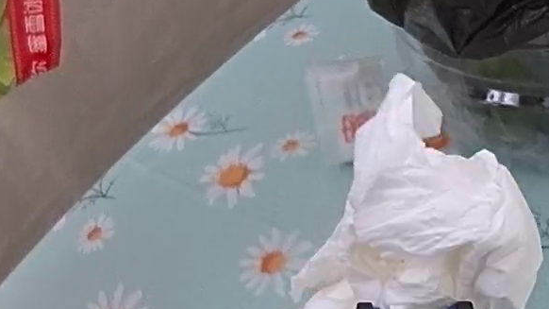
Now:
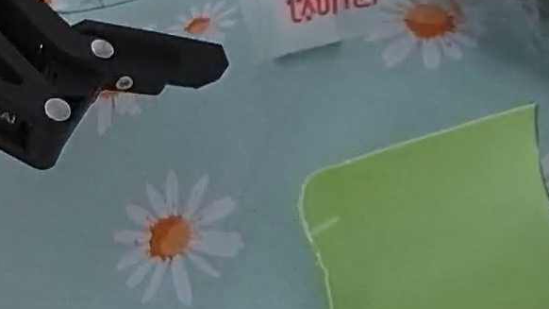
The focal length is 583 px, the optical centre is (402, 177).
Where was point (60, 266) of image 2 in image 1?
[203, 279]
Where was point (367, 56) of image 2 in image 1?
hidden
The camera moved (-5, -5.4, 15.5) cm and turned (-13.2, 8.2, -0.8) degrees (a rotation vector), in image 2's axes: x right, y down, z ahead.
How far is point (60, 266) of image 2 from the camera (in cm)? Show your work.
Match in image 1: (203, 279)
Lens distortion: too large to triangulate
Estimated depth ≈ 20.8 cm
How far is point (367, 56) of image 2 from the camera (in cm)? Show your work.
Match in image 1: hidden, so can't triangulate
Estimated depth ≈ 25.3 cm
